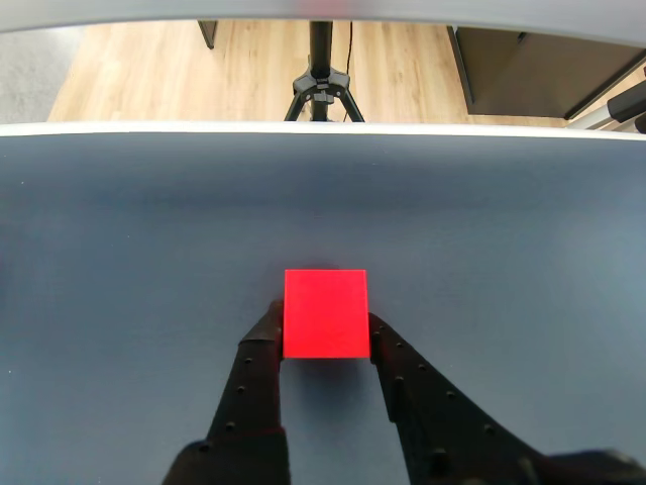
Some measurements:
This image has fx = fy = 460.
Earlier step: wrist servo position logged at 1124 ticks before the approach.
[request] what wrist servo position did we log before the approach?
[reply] The wrist servo was logged at 1124 ticks.
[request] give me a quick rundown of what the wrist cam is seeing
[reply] Two black gripper fingers reach in from the bottom, with a plain red block between their tips, over a blue-grey work surface with a pale far edge. Past that edge there's a light wood floor with a black tripod-style stand and a dark panel-like object at the upper right.
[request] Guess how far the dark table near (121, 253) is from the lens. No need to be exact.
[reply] Looks like 174 millimeters.
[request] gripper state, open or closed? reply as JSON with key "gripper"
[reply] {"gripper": "closed"}
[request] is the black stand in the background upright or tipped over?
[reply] upright
